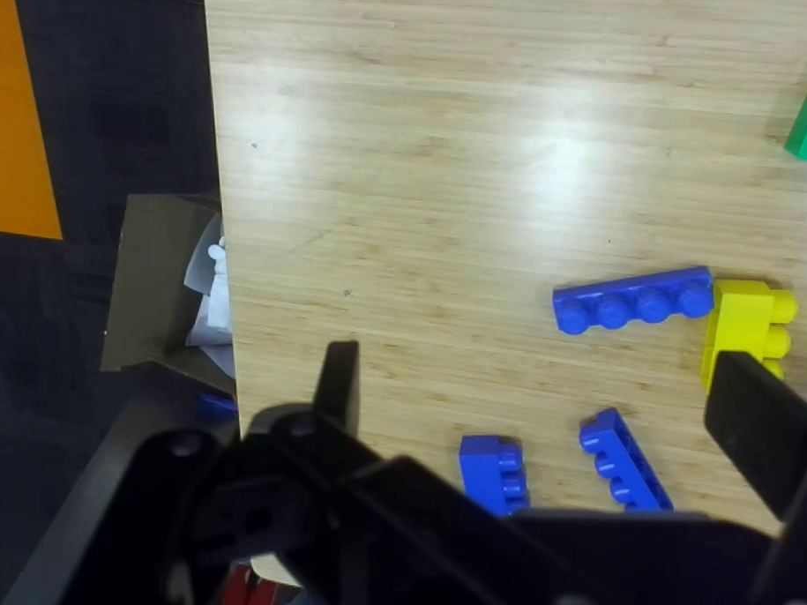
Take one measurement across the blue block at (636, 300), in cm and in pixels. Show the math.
Real size ≈ 12.5 cm
Endpoints: (555, 312), (712, 290)
Apparent size = √((712 − 555)² + (312 − 290)²) = 159 px
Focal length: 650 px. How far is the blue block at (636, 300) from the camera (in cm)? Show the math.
Distance = focal length × real size / apparent size = 650 × 12.5 / 159 = 51.1 cm
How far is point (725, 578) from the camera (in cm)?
8.5
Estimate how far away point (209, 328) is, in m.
1.45
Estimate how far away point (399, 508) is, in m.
0.09
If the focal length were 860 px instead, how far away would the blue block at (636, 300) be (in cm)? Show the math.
Distance = focal length × real size / apparent size = 860 × 12.5 / 159 = 67.6 cm
